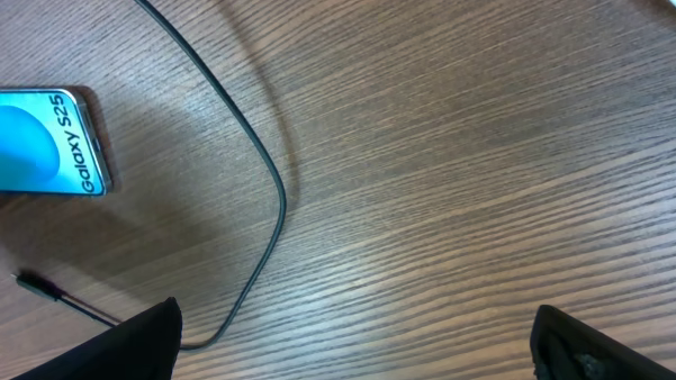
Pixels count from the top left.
For alignment with the phone at (51,154), the direction of travel is left.
The remaining forward travel before the fingers are even with the phone at (51,154) is 149 millimeters.
